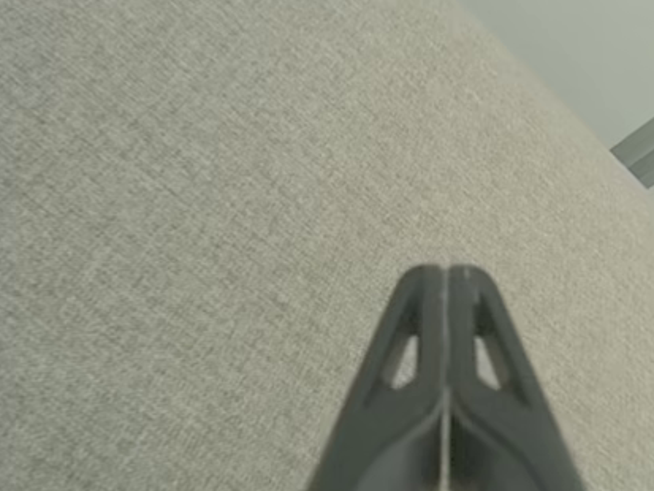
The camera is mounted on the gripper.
- distance from camera to the surface at column 423, row 187?
- 11.3 in
- Checking: how far is the surface at column 181, row 455 from my camera right now?
- 7.1 in
- What's the range from the camera to the surface at column 227, row 379?
- 7.8 in
